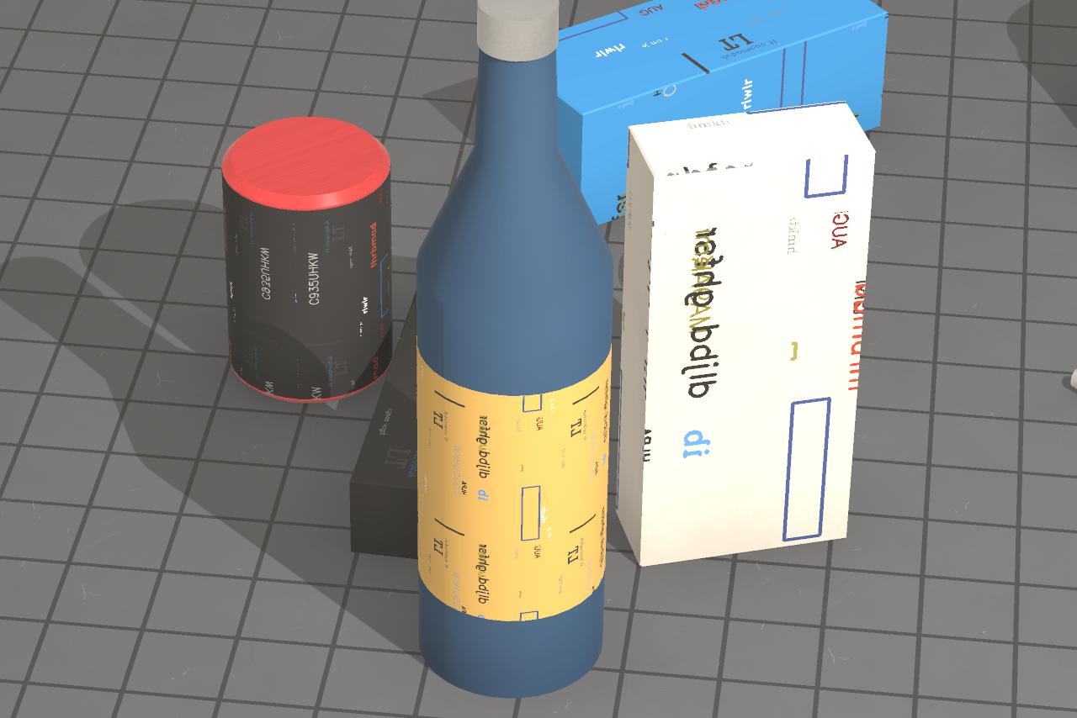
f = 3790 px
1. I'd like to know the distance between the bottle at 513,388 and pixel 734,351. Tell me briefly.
The distance is about 0.14 m.
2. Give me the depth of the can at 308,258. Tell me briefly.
Its depth is about 1.65 m.
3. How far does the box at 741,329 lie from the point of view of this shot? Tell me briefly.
That's 1.54 m.
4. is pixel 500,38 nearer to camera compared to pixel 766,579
yes
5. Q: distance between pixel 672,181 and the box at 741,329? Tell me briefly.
Close to 0.08 m.
